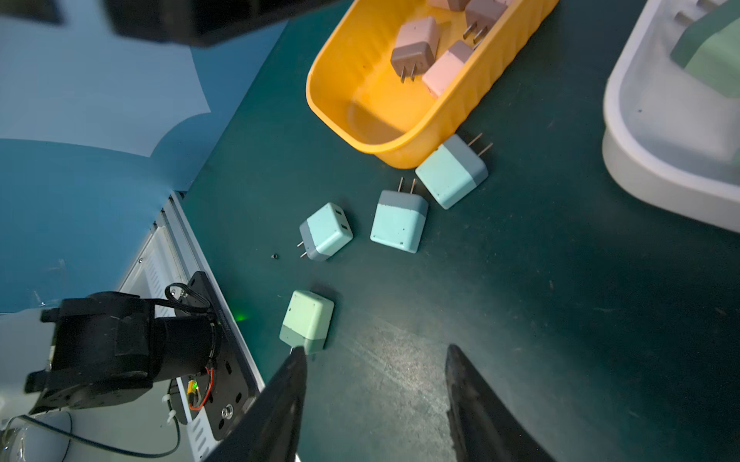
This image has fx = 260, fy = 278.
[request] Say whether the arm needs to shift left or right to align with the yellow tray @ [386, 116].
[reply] right
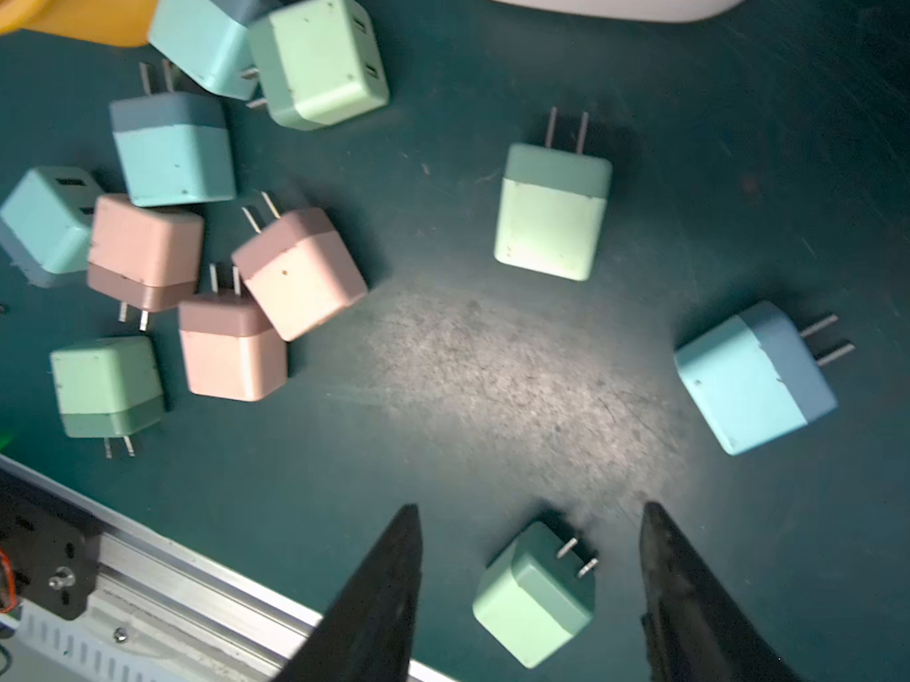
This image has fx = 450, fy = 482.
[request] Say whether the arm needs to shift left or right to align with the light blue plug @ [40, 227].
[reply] left
